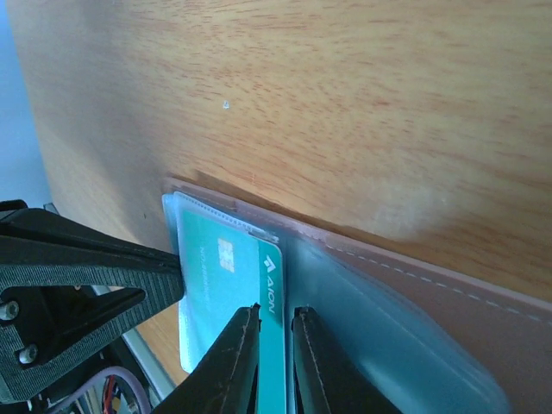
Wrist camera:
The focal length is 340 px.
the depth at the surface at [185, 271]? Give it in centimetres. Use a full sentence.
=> The surface at [185, 271] has a depth from the camera of 14.5 centimetres.
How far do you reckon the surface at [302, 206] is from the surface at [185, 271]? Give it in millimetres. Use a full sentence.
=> The straight-line distance between the surface at [302, 206] and the surface at [185, 271] is 74 millimetres.
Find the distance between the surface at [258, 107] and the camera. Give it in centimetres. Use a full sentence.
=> In camera coordinates, the surface at [258, 107] has a depth of 9.9 centimetres.
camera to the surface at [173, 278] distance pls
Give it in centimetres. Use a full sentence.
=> The surface at [173, 278] sits 14.5 centimetres from the camera.
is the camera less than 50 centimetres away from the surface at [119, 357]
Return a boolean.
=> true
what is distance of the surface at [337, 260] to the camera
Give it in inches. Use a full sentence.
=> The surface at [337, 260] is at a depth of 3.5 inches.
